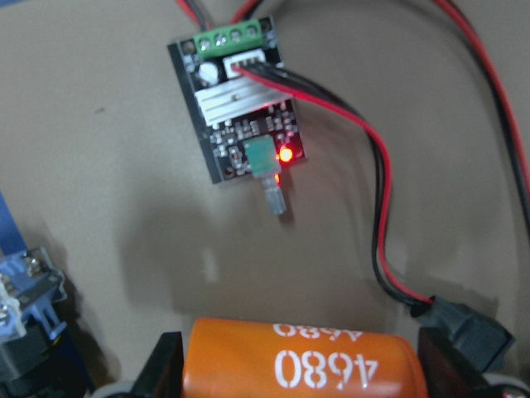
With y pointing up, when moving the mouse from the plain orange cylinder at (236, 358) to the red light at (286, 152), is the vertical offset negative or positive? positive
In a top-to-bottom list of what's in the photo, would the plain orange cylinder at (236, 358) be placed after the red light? yes
